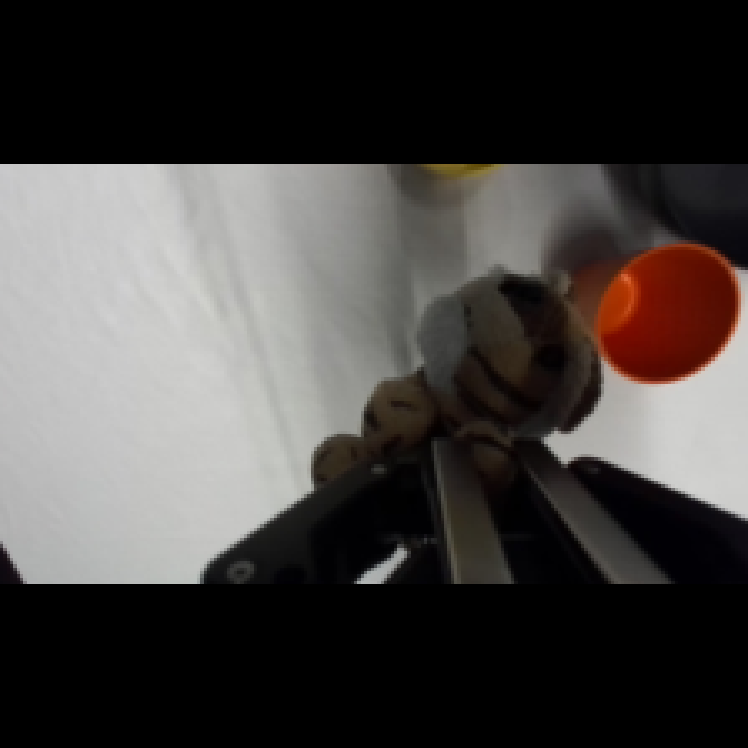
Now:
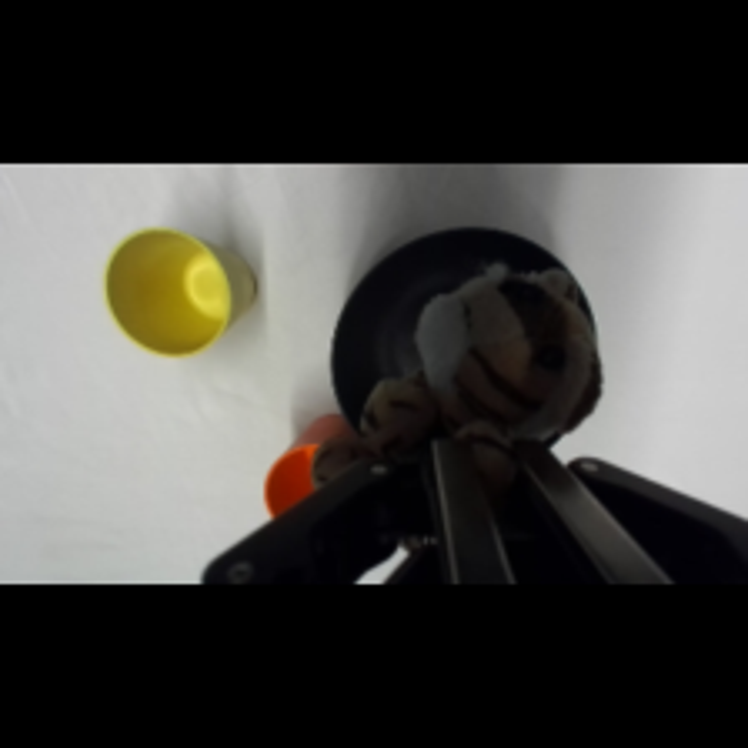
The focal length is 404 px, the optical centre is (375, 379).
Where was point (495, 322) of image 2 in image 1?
moved
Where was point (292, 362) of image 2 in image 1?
[536, 209]
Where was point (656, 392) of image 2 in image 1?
out of view
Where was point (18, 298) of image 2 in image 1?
[219, 215]
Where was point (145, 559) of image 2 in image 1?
hidden
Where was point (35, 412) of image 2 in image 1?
[251, 346]
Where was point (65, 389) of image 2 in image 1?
[280, 310]
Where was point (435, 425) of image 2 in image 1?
moved
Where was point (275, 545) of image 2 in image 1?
on the gripper
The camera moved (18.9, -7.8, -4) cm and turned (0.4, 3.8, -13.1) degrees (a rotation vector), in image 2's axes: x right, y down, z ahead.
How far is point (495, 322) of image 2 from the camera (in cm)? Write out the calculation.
Match in image 1: it moved, so can't triangulate
Depth by eye ≈ 12.1 cm
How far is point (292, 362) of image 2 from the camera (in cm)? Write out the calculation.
Match in image 1: (536, 209)
Lens distortion: small
With the camera's turn undone = (536, 209) rotated by (-0.4, -3.8, 13.1) degrees = (538, 253)
Disparity in x = 538 − 292 = 246 px
Pixels from centre = 538 − 375 = 163 px
Depth = (focal length × move right − pixels from centre × move ahead) ÷ disparity = (404 × 18.9 − 163 × (-4)) ÷ 246 = (7635.6 − (-652)) ÷ 246 = 8287.6 ÷ 246 = 33.7 cm
